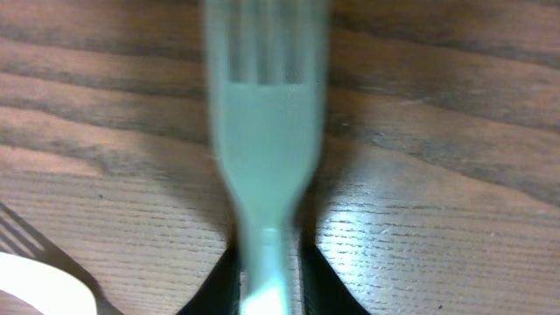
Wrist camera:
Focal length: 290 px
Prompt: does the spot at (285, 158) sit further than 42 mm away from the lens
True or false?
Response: true

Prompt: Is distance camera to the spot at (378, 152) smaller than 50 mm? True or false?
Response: false

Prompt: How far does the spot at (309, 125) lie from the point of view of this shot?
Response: 75 mm

